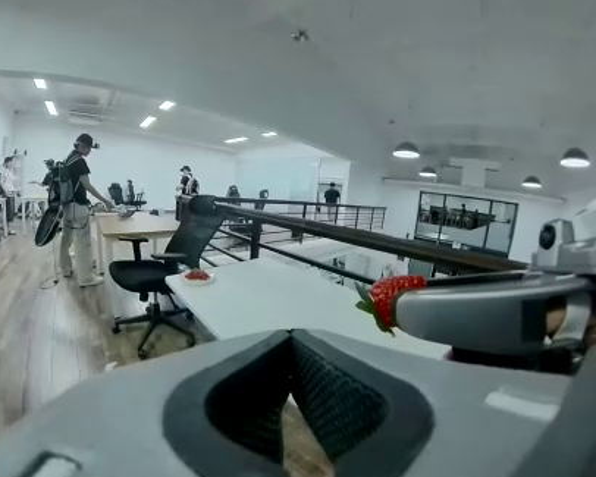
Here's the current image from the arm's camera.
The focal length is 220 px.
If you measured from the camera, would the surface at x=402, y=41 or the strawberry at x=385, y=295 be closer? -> In the depth comparison of the surface at x=402, y=41 and the strawberry at x=385, y=295, the closer one is the strawberry at x=385, y=295.
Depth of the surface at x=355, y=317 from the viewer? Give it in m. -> In camera coordinates, the surface at x=355, y=317 has a depth of 0.78 meters.
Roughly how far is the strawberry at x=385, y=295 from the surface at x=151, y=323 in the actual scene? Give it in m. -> Measured point to point, the strawberry at x=385, y=295 and the surface at x=151, y=323 are 1.82 meters apart.
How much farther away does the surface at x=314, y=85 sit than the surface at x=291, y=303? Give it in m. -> The surface at x=314, y=85 sits deeper in the scene than the surface at x=291, y=303, by 2.70 meters.
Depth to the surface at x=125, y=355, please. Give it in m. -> The distance from the camera to the surface at x=125, y=355 is 1.19 meters.
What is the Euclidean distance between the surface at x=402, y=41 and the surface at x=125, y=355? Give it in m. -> distance from the surface at x=402, y=41 to the surface at x=125, y=355 is roughly 4.48 meters
